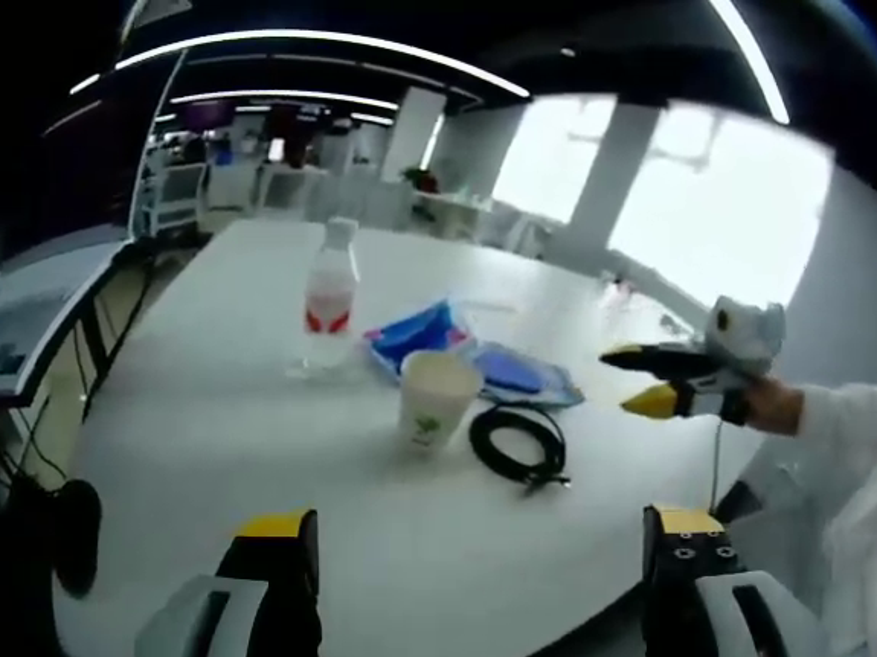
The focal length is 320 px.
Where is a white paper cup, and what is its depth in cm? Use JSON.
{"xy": [436, 415], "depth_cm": 27.7}
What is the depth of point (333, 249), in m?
0.271
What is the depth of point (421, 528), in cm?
24.1
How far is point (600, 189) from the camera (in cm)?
270.1
